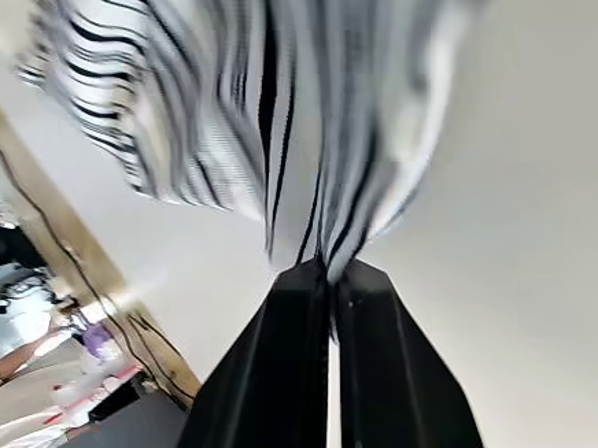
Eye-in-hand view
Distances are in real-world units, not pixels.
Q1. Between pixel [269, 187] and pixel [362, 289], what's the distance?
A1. 5.6cm

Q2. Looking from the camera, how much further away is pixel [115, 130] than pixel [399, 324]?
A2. 9.7cm

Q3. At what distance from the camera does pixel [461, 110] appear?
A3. 6.5cm

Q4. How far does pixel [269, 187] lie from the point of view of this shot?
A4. 12.2cm

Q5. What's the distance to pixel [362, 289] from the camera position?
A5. 7.5cm

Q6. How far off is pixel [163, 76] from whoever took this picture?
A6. 13.0cm

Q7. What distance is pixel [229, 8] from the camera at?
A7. 9.6cm

